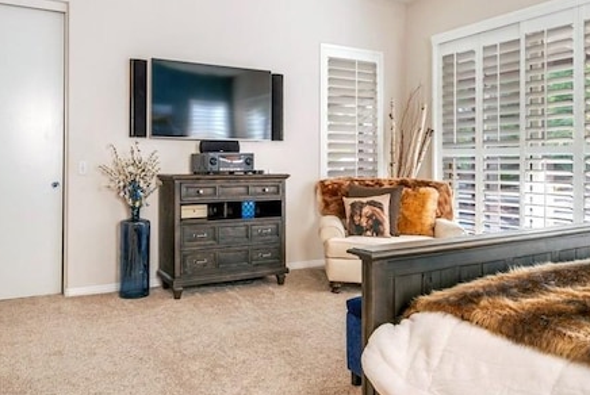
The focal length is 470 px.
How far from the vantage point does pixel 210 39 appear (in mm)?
4165

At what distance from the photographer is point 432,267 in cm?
180

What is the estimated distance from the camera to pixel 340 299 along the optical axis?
3.78m

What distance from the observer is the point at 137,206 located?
366cm

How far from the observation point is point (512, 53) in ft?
14.5

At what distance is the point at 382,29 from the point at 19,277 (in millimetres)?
4416

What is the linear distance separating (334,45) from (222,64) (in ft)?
4.43

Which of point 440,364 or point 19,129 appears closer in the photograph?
point 440,364

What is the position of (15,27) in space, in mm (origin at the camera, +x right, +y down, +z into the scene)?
(-2183, -1326, 3385)

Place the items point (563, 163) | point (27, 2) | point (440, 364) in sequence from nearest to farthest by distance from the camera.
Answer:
1. point (440, 364)
2. point (27, 2)
3. point (563, 163)

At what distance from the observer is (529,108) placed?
169 inches

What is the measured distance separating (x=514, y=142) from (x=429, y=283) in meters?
3.14

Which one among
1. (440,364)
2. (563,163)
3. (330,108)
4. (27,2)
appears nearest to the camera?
(440,364)

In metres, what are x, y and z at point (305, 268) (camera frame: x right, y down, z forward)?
(0.09, 0.71, 4.79)

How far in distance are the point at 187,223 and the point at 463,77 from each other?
3.16 metres

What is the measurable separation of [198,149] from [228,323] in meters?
1.67

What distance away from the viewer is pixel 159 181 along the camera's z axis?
12.8 ft

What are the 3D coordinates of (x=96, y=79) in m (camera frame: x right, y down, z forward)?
(-1.62, -0.97, 3.63)

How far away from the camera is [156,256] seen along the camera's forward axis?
156 inches

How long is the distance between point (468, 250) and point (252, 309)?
1.92 m

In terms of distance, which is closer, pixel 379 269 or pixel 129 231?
pixel 379 269

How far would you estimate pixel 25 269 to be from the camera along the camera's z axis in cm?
356

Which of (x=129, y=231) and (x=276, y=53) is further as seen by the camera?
(x=276, y=53)
